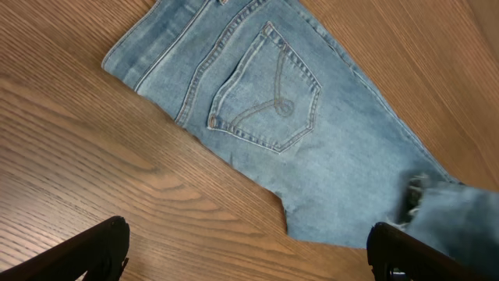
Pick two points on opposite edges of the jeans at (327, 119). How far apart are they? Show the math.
Actual size: about 22.6 cm
Opposite edges: (266, 188), (366, 76)
Size in the image = sqrt((366 - 266)^2 + (188 - 76)^2) = 150 px
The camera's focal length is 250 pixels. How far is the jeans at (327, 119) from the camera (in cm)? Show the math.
Distance = focal length * actual size / size in the image = 250 * 22.6 / 150 = 37.7 cm
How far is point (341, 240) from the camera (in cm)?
42.2
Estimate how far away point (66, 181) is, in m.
0.268
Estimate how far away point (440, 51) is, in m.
0.446
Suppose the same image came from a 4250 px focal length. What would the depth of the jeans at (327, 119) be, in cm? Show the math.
Distance = focal length * actual size / size in the image = 4250 * 22.6 / 150 = 640.3 cm
